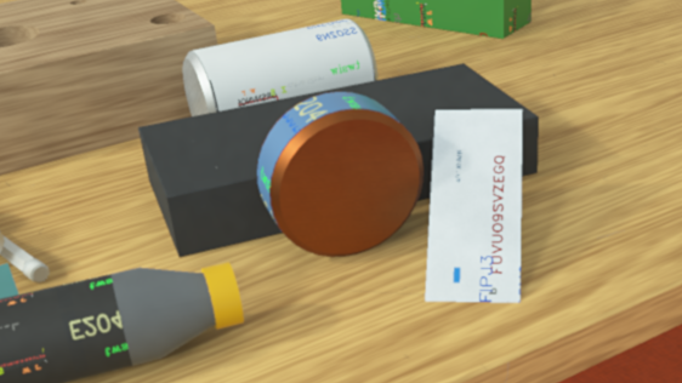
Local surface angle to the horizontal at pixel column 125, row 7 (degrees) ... 0
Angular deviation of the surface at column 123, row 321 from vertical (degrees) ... 29
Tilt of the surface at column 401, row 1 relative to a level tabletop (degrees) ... 90
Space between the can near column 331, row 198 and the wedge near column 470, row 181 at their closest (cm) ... 0.5
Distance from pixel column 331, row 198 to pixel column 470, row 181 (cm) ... 7.4
